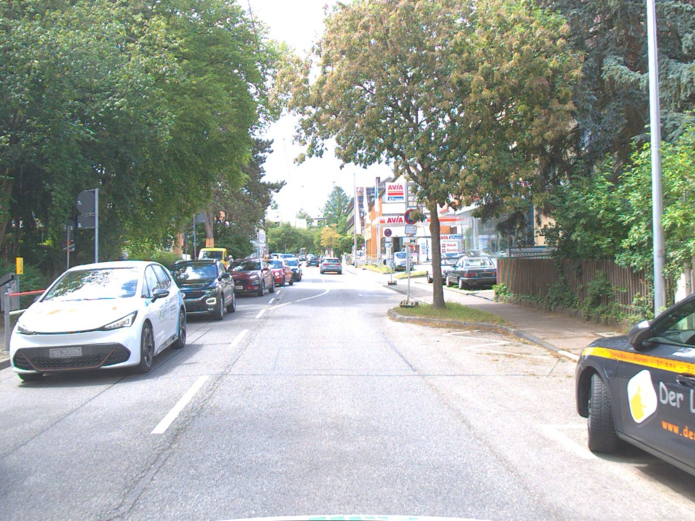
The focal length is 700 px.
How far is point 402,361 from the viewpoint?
1032cm

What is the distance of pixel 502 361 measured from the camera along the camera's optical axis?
34.4 feet

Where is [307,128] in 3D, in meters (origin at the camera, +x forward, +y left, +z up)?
(20.24, 1.17, 3.63)

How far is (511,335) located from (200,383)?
25.1ft

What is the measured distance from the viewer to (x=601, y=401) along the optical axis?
561 cm

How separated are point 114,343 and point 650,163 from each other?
30.7ft

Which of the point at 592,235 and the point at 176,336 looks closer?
the point at 176,336

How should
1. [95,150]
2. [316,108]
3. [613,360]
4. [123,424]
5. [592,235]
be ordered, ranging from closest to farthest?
[613,360] → [123,424] → [592,235] → [316,108] → [95,150]

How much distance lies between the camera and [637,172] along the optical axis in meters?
12.7

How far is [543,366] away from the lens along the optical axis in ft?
32.9

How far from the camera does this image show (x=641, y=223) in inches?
509

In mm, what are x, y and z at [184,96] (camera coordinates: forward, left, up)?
(26705, 6248, 5993)

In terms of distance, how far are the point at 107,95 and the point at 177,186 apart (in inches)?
502

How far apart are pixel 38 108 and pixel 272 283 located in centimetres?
1480

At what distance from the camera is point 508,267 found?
71.7ft

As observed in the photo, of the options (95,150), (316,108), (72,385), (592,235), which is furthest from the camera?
(95,150)

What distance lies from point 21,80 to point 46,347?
10.4 metres

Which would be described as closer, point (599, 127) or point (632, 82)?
point (632, 82)

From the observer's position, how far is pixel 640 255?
42.9ft

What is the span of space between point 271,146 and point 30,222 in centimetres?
2684

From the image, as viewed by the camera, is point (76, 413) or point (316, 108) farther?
point (316, 108)

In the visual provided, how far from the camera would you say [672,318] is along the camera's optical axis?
16.2 feet

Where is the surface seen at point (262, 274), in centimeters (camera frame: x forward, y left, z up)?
(2953, 359, -58)
